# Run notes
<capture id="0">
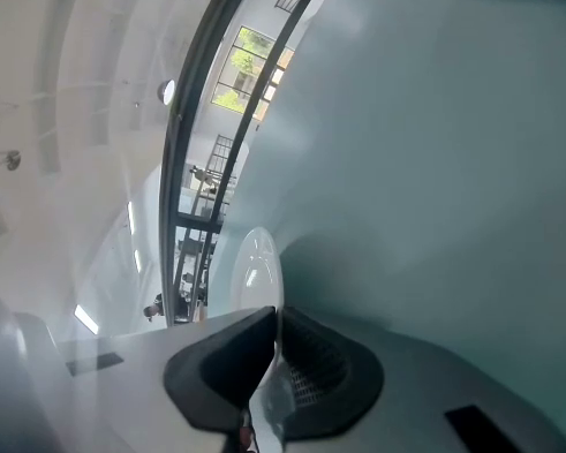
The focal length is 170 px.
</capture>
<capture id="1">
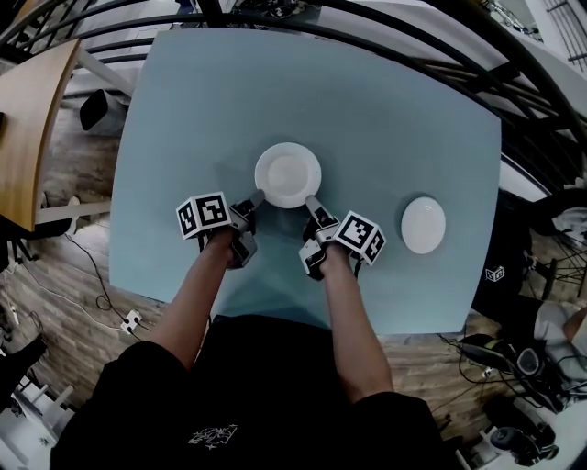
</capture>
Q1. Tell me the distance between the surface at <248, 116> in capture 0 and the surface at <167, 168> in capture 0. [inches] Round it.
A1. roughly 14 in

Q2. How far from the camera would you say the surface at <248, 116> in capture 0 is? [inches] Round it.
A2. roughly 21 in

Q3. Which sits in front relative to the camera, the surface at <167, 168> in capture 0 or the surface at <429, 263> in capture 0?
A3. the surface at <429, 263> in capture 0

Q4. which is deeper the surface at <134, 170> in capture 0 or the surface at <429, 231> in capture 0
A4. the surface at <134, 170> in capture 0

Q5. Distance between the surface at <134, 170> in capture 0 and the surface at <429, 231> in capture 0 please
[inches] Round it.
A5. roughly 178 in

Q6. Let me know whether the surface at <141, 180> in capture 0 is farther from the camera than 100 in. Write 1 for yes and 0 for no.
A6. 1

